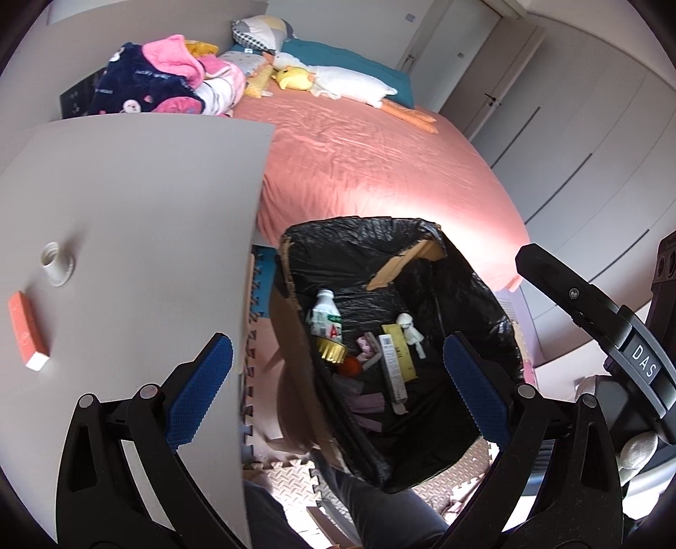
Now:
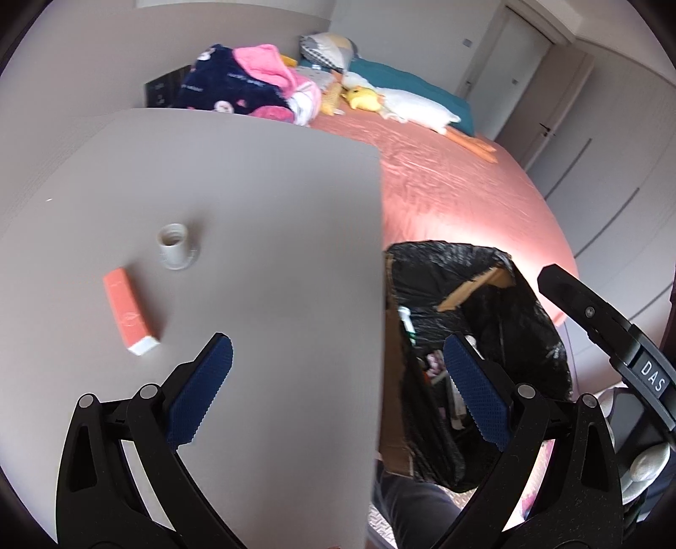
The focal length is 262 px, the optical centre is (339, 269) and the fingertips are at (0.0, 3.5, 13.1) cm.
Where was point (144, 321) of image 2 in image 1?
[33, 339]
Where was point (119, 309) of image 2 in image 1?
[18, 330]
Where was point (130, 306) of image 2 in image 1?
[24, 326]
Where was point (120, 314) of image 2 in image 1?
[19, 334]
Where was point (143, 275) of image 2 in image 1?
[36, 296]
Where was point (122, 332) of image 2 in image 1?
[21, 350]
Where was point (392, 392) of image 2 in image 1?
[307, 385]
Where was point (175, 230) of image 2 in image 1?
[53, 248]
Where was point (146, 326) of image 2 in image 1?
[35, 343]
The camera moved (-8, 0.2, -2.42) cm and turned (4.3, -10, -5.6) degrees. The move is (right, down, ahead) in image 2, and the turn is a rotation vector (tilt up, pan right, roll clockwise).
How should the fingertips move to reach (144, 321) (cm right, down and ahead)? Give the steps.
Same point in image 1: (33, 339)
Lens distortion: too large to triangulate
Estimated depth ≈ 13.8 cm
Right of the camera ≈ -13.2 cm
Down from the camera ≈ 3.5 cm
From the fingertips = (right, down, depth) - fingertips = (-13.2, 3.5, 13.8) - (0.0, 3.5, 13.1) = (-13.2, 0.0, 0.7) cm
Between the fingers? no
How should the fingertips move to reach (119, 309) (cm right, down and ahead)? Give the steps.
Same point in image 1: (18, 330)
Lens distortion: too large to triangulate
Estimated depth ≈ 13.2 cm
Right of the camera ≈ -15.4 cm
Down from the camera ≈ 2.8 cm
From the fingertips = (right, down, depth) - fingertips = (-15.4, 2.8, 13.2) - (0.0, 3.5, 13.1) = (-15.4, -0.7, 0.1) cm
Between the fingers? no
